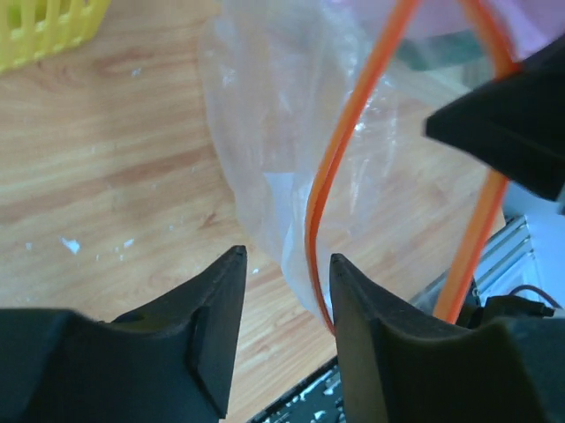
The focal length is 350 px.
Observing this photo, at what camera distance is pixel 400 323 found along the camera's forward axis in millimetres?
73

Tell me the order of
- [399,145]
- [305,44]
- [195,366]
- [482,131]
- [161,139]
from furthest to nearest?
[399,145] → [305,44] → [161,139] → [482,131] → [195,366]

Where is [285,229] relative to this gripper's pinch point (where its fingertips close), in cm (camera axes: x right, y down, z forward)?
(-0.2, -0.2, 22.9)

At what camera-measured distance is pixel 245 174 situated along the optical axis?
0.357m

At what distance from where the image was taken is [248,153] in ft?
1.181

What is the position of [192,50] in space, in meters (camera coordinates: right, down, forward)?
(-0.093, -0.160, 0.334)

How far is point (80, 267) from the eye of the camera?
0.277m

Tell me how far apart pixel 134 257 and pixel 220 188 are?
0.102 m

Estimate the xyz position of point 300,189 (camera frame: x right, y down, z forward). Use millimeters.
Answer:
(14, -29, 390)

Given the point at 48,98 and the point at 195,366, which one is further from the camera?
the point at 48,98

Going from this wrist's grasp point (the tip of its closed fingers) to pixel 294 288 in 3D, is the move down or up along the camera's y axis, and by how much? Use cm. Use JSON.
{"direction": "down", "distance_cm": 6.2}

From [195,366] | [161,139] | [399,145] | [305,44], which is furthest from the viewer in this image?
[399,145]

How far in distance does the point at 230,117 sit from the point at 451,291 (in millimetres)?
261

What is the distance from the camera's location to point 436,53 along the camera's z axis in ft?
1.235

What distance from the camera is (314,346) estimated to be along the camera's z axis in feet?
1.282

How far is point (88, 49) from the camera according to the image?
28.7cm

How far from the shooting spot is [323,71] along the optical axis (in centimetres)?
41.5

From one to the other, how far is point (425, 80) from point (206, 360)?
18.53 inches

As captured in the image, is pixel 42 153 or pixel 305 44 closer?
pixel 42 153

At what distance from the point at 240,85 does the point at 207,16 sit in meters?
0.074

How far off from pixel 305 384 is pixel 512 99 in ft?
1.127

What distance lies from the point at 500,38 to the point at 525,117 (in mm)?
37

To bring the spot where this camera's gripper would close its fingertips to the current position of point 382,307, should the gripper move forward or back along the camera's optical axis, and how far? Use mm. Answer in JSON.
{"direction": "back", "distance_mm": 64}

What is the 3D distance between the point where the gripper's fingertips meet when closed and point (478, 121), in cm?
12.2

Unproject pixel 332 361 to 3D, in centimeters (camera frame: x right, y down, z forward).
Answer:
(5.2, 17.4, 40.5)

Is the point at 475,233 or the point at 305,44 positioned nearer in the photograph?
the point at 475,233

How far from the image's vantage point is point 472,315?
0.444m
